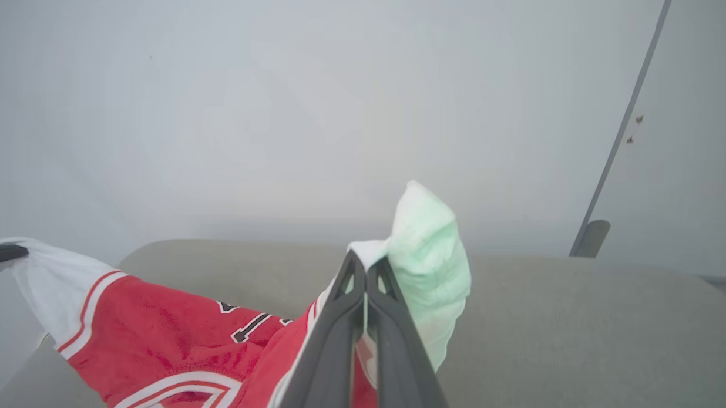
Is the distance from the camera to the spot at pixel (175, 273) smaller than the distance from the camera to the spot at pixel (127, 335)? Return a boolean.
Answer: False
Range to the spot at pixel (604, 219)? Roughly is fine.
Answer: Approximately 55 cm
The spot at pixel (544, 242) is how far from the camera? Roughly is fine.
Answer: Approximately 60 cm
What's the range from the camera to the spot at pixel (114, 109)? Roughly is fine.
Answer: Approximately 60 cm
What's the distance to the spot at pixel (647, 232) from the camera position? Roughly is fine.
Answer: Approximately 53 cm
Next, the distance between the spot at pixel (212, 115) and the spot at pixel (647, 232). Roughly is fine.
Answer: Approximately 86 cm
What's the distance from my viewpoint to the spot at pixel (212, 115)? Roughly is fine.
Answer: Approximately 56 cm
